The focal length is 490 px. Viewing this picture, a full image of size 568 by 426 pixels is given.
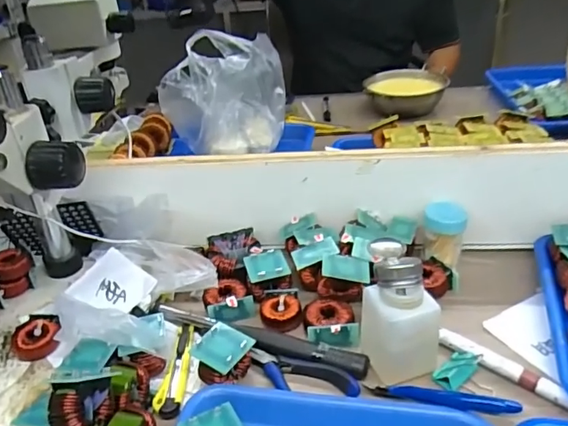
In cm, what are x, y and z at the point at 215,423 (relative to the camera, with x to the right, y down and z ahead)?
(-5.4, 16.4, 38.0)

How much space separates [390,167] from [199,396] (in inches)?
13.10

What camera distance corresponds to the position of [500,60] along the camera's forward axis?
206.7cm

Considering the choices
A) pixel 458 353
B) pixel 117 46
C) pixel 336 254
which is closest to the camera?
pixel 458 353

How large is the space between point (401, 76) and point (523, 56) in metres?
1.16

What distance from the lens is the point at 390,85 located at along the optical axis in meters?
1.07

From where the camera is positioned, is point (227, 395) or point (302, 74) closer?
point (227, 395)

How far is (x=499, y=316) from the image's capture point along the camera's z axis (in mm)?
523

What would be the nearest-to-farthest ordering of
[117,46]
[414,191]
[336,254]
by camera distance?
[336,254] → [414,191] → [117,46]

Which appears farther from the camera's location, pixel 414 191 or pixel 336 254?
pixel 414 191

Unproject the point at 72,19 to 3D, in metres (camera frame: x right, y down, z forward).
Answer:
(-0.318, -0.290, 0.717)

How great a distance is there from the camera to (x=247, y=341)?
44.9 centimetres

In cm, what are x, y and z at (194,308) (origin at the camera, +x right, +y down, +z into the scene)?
(-10.2, 10.9, 55.0)

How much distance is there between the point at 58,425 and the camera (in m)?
0.37

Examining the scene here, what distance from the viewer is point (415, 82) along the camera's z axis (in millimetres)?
1098

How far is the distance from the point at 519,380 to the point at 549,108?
65.7 cm

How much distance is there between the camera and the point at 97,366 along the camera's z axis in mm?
430

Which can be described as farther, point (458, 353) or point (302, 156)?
point (302, 156)

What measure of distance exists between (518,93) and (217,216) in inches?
27.90

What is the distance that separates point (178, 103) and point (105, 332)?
1.526ft

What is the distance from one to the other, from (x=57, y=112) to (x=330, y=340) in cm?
46.0

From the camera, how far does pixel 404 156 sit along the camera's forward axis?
0.58m

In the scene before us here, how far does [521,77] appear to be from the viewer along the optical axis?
3.561 ft
